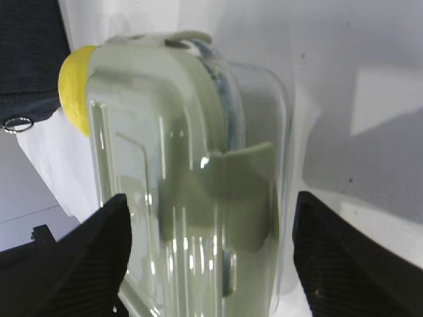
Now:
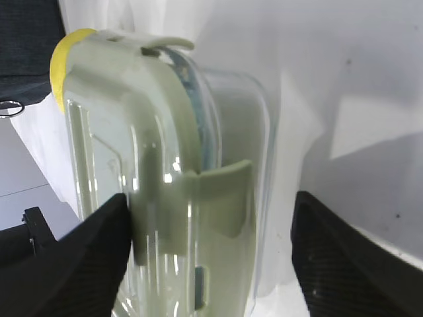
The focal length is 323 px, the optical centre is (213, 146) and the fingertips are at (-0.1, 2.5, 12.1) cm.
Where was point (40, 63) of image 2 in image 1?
[48, 80]
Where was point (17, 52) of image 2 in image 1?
[27, 71]
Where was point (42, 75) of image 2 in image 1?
[51, 92]
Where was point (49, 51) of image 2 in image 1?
[56, 69]
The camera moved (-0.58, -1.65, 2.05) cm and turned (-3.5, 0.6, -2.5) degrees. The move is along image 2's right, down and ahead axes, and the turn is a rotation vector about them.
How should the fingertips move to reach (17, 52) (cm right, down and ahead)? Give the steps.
In image 1: (27, 71)
Lens distortion: small
Without the rotation = (27, 71) rotated by (3.5, -0.6, 2.5) degrees = (23, 41)
Disparity in y = 41 − 52 = -11 px
Pixels from centre = 41 − 146 = -105 px
Depth = (focal length × move down − pixels from centre × move ahead) ÷ disparity = (323 × (-1.65) − (-105) × 2.05) ÷ (-11) = (-532.95 − (-215.25)) ÷ (-11) = -317.7 ÷ (-11) = 28.9 cm
Right of the camera ≈ -17.3 cm
Down from the camera ≈ -8.3 cm
From the fingertips = (right, down, depth) − fingertips = (-17.3, -8.3, 28.9) − (-0.1, 2.5, 12.1) = (-17.2, -10.8, 16.8) cm
Would closing now pinch that exact spot? no
